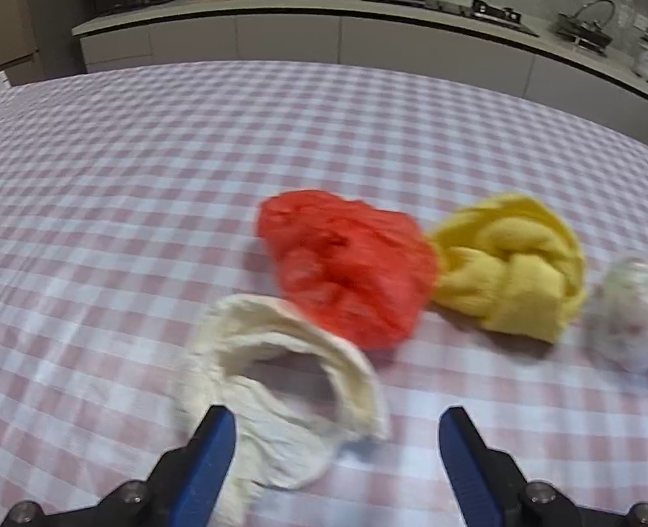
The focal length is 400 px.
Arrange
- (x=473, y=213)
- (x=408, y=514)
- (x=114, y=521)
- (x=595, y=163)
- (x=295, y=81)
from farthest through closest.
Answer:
1. (x=295, y=81)
2. (x=595, y=163)
3. (x=473, y=213)
4. (x=408, y=514)
5. (x=114, y=521)

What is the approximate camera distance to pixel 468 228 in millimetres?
216

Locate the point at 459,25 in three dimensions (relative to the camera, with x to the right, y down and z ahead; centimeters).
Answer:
(51.0, -94.0, 128.0)

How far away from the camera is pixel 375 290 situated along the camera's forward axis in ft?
0.554

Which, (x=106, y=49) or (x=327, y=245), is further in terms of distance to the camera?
(x=106, y=49)

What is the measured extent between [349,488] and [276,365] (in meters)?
0.069

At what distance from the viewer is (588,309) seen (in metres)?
0.217

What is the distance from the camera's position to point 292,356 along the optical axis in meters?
0.190

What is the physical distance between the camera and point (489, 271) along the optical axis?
0.637ft

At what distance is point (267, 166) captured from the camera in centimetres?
31.0

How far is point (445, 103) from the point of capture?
428 millimetres

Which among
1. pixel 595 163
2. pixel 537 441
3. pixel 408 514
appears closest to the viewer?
pixel 408 514

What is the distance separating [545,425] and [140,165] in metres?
0.351

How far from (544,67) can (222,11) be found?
1.338 m

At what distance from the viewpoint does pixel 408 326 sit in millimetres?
172

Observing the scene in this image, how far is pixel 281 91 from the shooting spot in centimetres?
42.8

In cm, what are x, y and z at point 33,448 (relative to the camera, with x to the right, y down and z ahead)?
(-14.8, 8.7, 14.4)

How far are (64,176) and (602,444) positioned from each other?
0.456 m

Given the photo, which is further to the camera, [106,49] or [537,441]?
[106,49]

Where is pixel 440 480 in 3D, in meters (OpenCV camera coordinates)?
(0.050, 0.092, 0.147)

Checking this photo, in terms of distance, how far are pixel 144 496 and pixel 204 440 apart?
0.027 m

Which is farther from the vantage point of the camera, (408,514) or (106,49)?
(106,49)

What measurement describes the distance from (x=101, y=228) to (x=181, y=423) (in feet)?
0.549
